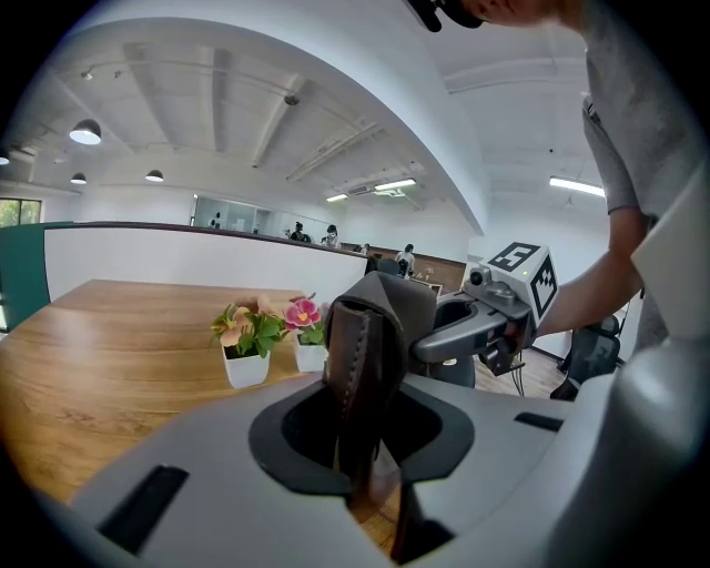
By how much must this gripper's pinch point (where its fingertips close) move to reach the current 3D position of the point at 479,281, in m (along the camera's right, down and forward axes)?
(0.147, -0.056, 0.070)

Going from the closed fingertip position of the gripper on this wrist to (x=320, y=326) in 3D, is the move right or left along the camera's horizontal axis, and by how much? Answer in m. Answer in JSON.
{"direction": "left", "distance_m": 0.068}

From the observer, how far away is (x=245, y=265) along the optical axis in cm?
68.7

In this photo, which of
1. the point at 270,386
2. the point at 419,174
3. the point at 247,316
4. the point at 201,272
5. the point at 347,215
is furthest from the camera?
the point at 347,215

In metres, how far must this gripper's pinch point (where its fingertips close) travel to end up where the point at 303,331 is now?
0.190

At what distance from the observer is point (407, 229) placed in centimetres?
469.0

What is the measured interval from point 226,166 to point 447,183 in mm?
5661

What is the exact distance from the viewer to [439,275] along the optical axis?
407.4cm

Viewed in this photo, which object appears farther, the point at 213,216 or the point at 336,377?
the point at 213,216

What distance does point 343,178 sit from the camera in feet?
15.389

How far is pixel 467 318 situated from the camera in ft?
0.506

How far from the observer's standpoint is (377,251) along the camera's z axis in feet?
17.643

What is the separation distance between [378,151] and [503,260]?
4089 mm

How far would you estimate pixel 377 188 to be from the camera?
4.007 metres

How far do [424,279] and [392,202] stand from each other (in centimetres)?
265.9

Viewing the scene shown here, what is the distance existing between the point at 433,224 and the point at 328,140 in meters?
3.366

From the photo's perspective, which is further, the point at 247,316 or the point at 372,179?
the point at 372,179

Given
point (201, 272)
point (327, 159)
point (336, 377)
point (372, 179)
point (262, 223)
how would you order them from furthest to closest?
point (262, 223) → point (372, 179) → point (327, 159) → point (201, 272) → point (336, 377)

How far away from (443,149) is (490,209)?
2718 millimetres

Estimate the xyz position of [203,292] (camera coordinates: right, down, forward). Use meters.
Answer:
(-0.589, 0.034, 0.522)

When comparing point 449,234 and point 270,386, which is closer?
point 270,386

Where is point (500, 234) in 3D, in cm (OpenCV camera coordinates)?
(326.2, -109.8, 297.1)

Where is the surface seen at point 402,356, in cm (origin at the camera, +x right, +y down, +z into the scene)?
(2.3, 3.6, 7.6)

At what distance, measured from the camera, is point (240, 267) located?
0.673 meters

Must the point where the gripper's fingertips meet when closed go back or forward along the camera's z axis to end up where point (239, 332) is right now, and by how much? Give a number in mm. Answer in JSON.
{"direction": "forward", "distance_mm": 85}

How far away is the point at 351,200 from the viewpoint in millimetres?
5574

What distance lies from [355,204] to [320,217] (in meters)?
1.333
